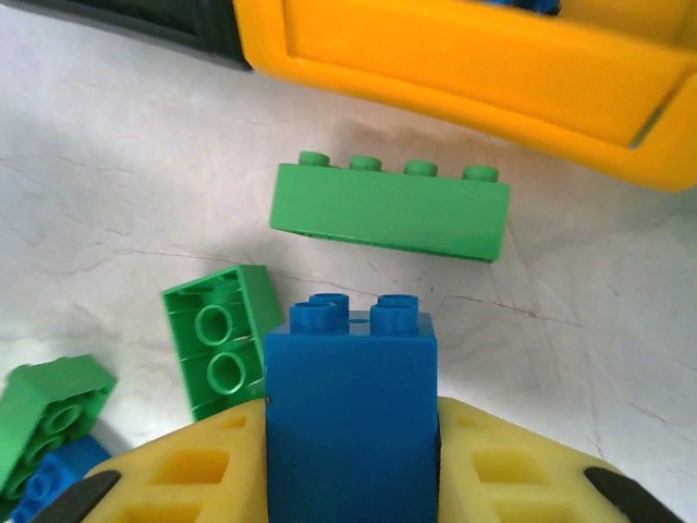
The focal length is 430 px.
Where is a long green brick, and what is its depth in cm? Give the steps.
Pixel: (419, 211)
Edges: (276, 186), (506, 216)
Span in the image = sqrt((506 - 276)^2 + (216 - 186)^2) = 232 px
True span ≈ 6.3 cm
Distance from the camera = focal length * true span / span in the image = 430 * 6.3 / 232 = 11.7 cm
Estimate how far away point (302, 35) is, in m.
0.113
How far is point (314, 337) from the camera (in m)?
0.076
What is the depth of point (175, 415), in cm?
16.8
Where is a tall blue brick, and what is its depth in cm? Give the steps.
Pixel: (352, 376)
Edges: (266, 410), (436, 407)
Span in the image = sqrt((436 - 266)^2 + (410 - 407)^2) = 170 px
True span ≈ 3.0 cm
Distance from the camera = focal length * true span / span in the image = 430 * 3.0 / 170 = 7.6 cm
